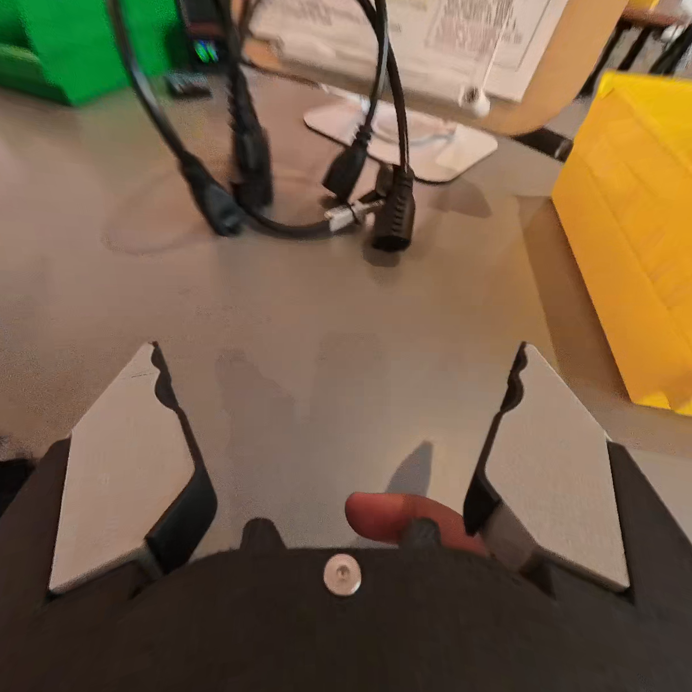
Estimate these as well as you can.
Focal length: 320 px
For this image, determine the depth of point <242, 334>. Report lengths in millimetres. Depth: 222 millimetres.
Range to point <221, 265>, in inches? Its depth is about 10.3 inches.
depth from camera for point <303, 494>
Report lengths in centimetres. 16.3 centimetres from the camera.
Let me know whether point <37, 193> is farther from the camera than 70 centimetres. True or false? False.
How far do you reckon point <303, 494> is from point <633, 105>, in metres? Roughly 0.356 metres in a straight line.
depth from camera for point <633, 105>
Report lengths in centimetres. 24.6 centimetres or so.
